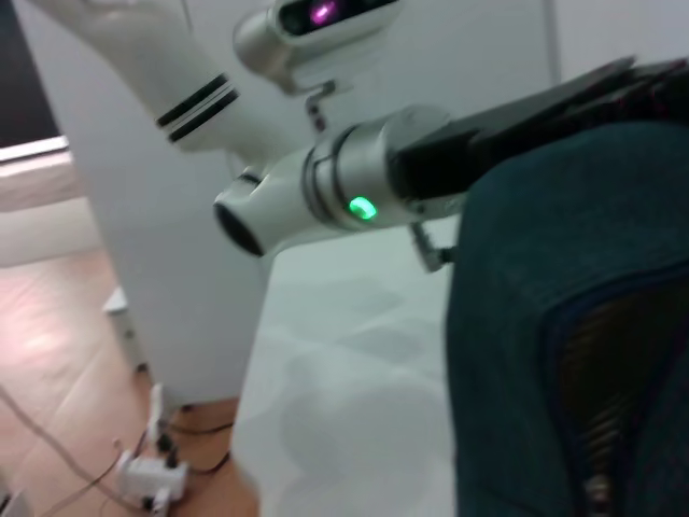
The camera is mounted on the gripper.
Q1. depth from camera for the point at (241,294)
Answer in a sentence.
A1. The camera is separated from the point at (241,294) by 1.59 metres.

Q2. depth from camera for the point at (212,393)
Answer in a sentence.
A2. The camera is separated from the point at (212,393) by 1.73 metres.

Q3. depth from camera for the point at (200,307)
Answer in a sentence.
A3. The camera is separated from the point at (200,307) by 1.63 metres.

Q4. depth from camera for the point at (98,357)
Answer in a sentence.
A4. The camera is separated from the point at (98,357) by 2.42 metres.

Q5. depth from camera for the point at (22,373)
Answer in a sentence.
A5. The camera is separated from the point at (22,373) by 2.40 metres.

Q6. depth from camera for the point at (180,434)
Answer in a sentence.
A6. The camera is separated from the point at (180,434) by 1.81 metres.

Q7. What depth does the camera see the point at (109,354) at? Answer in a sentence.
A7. In camera coordinates, the point at (109,354) has a depth of 2.42 metres.

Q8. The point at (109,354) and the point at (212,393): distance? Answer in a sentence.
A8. In the real scene, the point at (109,354) and the point at (212,393) are separated by 0.87 metres, point to point.

